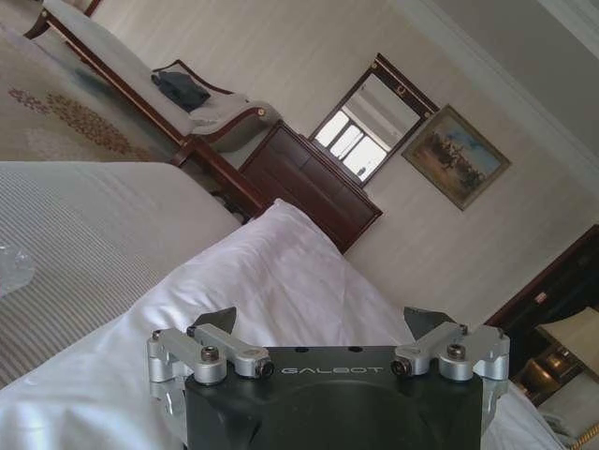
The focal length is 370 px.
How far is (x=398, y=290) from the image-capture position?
3663 mm

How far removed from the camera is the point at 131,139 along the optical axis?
274.7 centimetres

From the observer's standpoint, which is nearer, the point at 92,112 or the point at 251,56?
the point at 92,112

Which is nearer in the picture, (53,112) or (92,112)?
(53,112)

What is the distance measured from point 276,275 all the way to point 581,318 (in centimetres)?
234.2

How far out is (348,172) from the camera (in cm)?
348.2

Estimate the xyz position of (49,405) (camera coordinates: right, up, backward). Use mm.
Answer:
(-203, -141, -294)

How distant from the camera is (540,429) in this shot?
4.206 feet

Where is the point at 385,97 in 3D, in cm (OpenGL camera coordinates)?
(76.1, 120.8, -333.8)

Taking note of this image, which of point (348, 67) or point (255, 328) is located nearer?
point (255, 328)

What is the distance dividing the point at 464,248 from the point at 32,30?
4.115 m

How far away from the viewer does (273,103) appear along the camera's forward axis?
136.99 inches

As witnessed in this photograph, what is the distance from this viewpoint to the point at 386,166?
137.30 inches

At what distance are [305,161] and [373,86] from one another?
995mm

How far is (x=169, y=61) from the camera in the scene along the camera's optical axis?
3.491m

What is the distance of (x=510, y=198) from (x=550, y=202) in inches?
14.32

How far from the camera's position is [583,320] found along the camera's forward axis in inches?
89.11

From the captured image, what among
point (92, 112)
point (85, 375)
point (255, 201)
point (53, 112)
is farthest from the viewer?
point (92, 112)

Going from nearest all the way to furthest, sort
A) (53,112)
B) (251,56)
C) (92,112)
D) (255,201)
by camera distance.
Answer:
1. (255,201)
2. (53,112)
3. (92,112)
4. (251,56)

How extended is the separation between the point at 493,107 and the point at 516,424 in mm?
2873

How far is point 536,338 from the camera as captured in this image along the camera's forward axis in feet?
11.194

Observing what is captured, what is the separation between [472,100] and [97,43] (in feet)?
10.344

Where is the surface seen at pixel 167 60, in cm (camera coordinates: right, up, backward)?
(-127.9, 161.7, -349.1)
